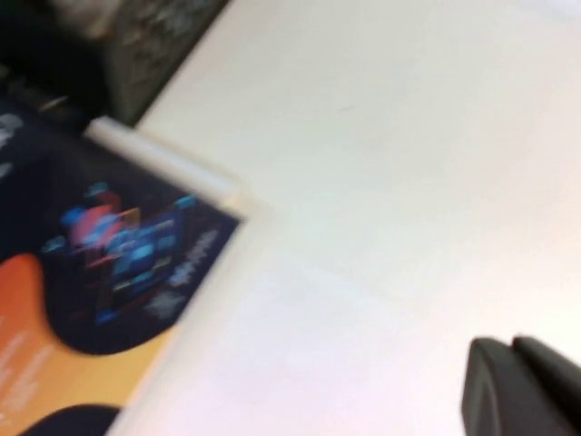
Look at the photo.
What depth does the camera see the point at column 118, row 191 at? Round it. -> 33 cm
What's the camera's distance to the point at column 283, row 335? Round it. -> 34 cm
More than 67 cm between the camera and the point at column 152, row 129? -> no
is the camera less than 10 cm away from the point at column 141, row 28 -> no
